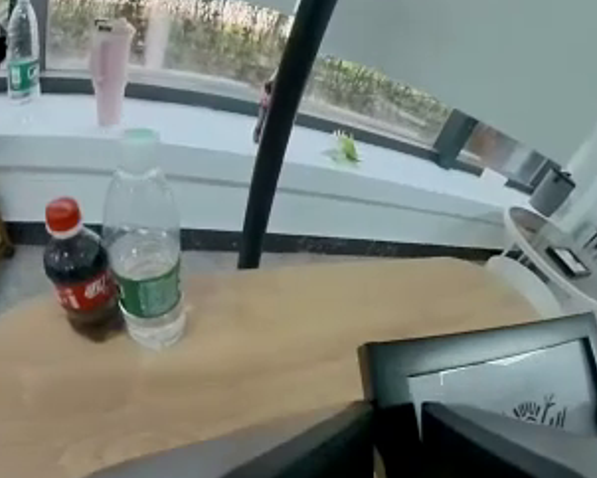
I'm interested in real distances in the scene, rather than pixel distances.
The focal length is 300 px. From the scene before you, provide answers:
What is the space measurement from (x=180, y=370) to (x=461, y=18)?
4.022ft

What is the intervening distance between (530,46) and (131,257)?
4.771 feet

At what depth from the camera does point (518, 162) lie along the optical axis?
5.308 ft

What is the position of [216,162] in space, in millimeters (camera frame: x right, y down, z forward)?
(-233, -211, 868)

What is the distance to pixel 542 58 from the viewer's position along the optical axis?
892mm

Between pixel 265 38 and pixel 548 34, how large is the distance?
112.5 cm

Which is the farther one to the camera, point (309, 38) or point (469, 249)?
point (469, 249)

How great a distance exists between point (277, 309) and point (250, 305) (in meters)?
0.037

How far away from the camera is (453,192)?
1.116 metres

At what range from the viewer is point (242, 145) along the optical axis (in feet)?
2.958

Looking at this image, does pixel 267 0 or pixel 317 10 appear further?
pixel 267 0

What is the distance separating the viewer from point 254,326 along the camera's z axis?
15.03 inches

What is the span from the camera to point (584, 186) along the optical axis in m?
1.244

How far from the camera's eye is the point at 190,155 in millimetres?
841

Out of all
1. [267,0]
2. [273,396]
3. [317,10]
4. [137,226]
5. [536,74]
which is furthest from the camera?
[536,74]

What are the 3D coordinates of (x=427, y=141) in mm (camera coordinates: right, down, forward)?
(605, -497, 1336)

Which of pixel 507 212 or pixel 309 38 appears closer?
pixel 309 38

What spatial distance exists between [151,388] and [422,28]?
45.21 inches

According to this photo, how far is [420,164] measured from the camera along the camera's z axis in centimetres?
123.1

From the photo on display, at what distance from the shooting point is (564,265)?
0.771 m

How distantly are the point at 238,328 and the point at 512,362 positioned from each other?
0.324 metres

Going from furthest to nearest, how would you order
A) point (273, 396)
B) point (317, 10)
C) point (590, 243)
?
point (590, 243) → point (317, 10) → point (273, 396)

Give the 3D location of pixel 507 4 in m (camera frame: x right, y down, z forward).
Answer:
(0.670, -0.895, 0.759)
